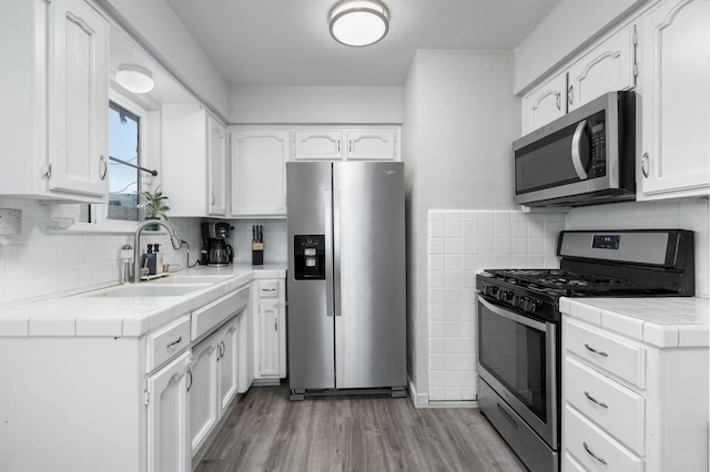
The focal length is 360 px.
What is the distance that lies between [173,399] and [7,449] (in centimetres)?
47

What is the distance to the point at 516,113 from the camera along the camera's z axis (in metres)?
2.45

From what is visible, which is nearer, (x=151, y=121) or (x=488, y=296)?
(x=488, y=296)

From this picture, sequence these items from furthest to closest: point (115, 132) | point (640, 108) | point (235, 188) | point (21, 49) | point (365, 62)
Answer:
point (235, 188), point (365, 62), point (115, 132), point (640, 108), point (21, 49)

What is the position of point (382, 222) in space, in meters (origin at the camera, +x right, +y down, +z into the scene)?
(0.19, -0.10, 2.49)

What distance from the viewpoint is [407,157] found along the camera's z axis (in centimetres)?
281

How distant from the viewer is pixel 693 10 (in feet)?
4.19

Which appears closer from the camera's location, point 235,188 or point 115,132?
point 115,132

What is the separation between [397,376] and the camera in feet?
8.25

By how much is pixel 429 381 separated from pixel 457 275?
744mm

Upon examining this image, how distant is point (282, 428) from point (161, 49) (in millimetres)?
2234

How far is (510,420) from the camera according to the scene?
190 cm

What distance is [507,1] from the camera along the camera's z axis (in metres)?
1.92

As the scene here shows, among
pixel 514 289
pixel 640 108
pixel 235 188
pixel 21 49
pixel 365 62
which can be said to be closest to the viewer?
pixel 21 49

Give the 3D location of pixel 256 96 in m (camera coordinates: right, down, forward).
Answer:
(-0.84, -1.19, 3.04)

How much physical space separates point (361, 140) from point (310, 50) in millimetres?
873

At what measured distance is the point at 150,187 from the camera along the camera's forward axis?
8.45ft

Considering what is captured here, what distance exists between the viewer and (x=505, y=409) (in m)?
1.96

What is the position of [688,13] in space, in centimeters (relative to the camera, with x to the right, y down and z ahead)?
(122, -81, 130)

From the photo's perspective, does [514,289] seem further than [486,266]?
No

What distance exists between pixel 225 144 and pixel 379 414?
2438 millimetres

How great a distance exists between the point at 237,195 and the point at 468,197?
6.27 ft

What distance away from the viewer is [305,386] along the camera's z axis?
249cm
